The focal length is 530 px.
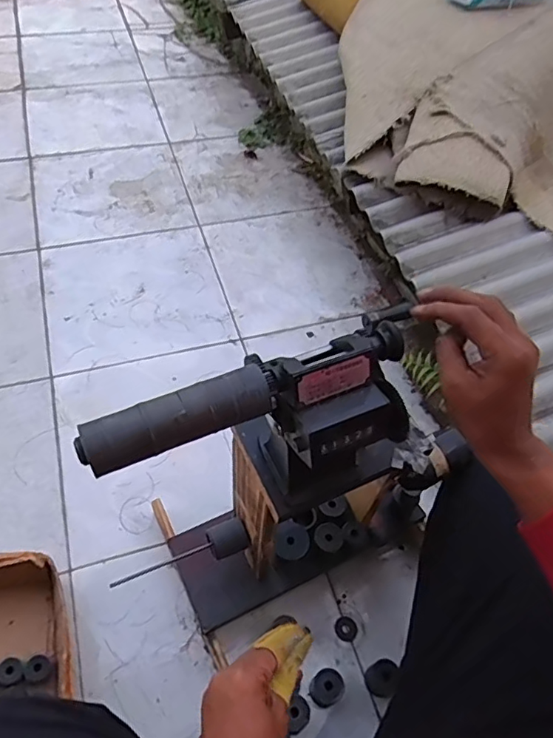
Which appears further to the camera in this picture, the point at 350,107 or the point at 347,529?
the point at 350,107

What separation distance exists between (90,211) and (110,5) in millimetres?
1351

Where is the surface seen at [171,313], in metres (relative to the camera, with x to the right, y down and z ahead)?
(-0.240, -0.128, 1.220)

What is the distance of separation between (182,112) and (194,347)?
999 millimetres

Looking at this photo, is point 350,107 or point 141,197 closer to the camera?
point 350,107

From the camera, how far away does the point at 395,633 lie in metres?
0.848

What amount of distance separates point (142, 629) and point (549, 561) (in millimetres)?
629

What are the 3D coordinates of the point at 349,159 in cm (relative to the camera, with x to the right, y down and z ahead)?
(16.7, -48.0, 121.7)

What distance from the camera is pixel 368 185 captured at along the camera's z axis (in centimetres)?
121.3

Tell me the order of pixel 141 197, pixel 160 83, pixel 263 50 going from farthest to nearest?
pixel 160 83 → pixel 263 50 → pixel 141 197

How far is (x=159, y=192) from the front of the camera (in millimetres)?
1472

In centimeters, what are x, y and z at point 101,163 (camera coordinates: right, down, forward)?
(-50.6, -59.4, 154.0)

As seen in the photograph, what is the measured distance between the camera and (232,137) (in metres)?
1.670

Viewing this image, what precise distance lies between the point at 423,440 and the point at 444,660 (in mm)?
235

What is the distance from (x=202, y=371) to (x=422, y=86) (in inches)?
31.88

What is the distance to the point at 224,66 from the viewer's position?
193.7cm

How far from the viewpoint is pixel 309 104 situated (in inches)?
57.48

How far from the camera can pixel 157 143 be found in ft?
5.333

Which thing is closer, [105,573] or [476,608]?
[476,608]

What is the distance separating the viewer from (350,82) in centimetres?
130.9

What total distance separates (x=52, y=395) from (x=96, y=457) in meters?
0.747

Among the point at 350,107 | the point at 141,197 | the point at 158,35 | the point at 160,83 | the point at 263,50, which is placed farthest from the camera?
the point at 158,35

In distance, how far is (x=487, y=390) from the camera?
435 millimetres
